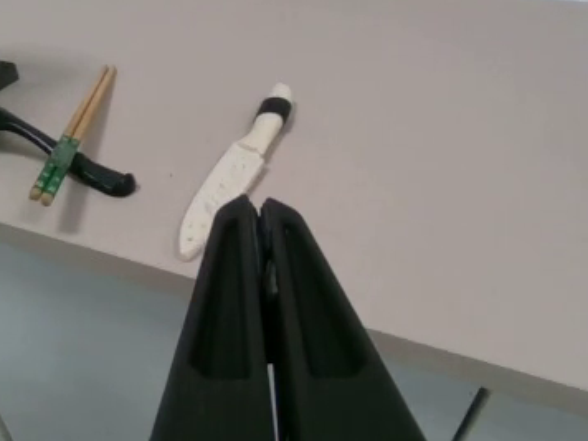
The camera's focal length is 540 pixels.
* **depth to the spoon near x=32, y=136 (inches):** 12.9
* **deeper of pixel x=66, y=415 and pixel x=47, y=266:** pixel x=66, y=415
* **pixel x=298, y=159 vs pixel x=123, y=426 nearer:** pixel x=298, y=159
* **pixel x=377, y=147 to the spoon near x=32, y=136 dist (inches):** 8.8
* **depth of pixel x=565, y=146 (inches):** 14.8
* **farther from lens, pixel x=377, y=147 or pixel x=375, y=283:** pixel x=377, y=147
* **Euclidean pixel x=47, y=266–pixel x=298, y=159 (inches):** 6.8
